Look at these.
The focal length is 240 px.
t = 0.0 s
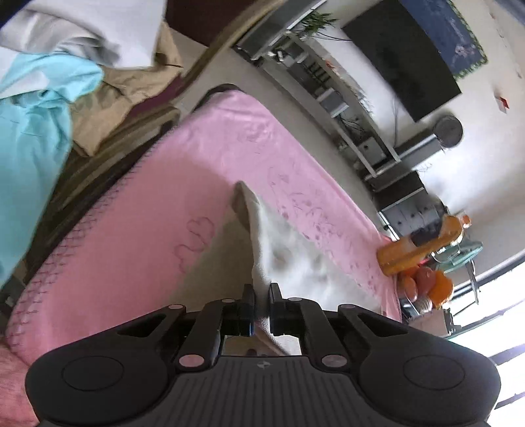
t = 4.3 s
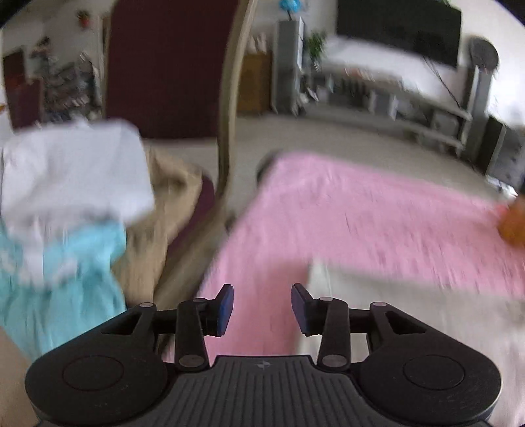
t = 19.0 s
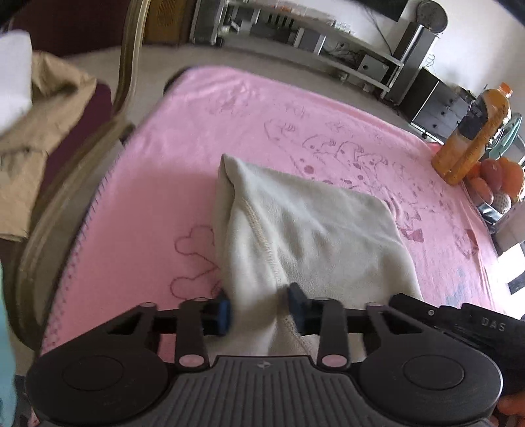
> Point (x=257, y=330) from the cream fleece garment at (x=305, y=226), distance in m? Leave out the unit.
0.091
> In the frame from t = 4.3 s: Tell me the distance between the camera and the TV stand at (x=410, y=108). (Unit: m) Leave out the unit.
1.759
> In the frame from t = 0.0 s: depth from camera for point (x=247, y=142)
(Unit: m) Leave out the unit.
0.432
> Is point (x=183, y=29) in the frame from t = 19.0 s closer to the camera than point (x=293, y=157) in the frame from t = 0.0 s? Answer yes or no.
no
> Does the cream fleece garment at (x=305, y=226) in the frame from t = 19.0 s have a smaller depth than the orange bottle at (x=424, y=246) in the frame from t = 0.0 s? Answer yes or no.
yes
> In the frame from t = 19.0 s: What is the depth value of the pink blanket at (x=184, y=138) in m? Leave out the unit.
0.265
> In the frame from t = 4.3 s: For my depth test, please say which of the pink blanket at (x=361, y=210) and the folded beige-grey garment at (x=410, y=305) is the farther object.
pink blanket
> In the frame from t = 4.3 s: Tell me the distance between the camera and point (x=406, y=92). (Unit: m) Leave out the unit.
1.641
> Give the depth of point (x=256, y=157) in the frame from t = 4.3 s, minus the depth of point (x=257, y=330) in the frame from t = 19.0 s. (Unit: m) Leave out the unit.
1.207
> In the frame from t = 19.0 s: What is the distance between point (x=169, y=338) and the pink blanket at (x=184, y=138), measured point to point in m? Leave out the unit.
0.221
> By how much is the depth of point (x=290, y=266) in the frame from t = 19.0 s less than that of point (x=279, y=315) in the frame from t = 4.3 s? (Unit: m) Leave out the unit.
0.080
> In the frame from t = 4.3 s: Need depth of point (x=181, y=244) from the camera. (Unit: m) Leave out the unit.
0.293
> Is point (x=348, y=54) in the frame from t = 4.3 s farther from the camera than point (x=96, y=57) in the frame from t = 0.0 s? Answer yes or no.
yes
